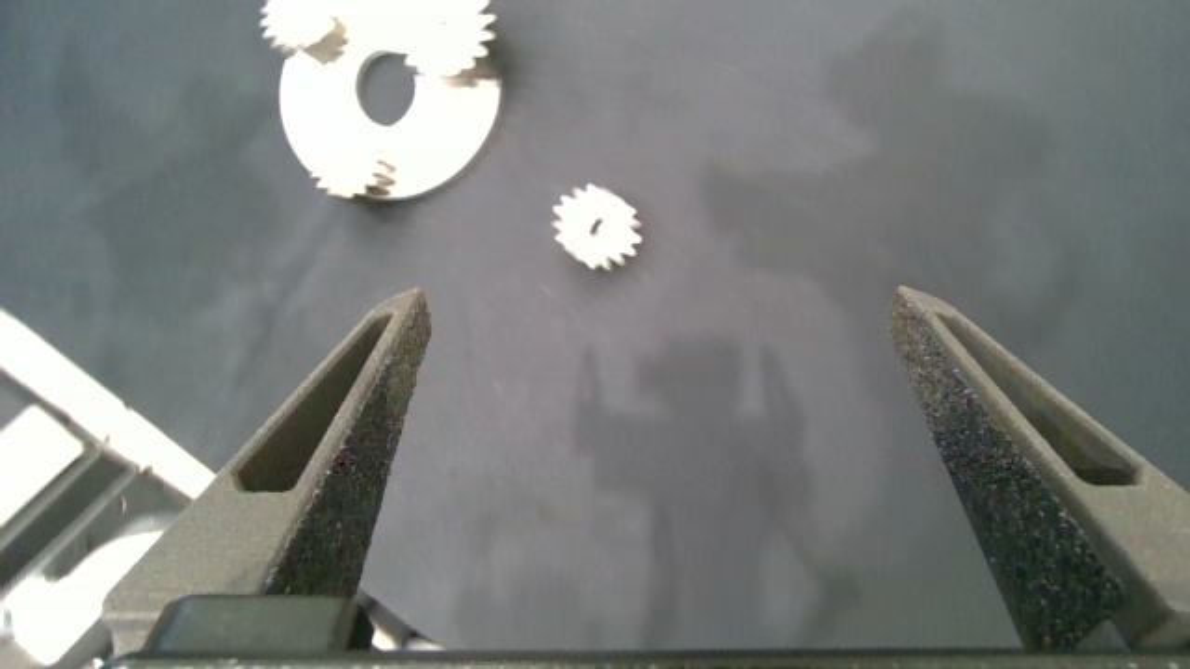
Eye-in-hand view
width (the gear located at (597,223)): 2 inches
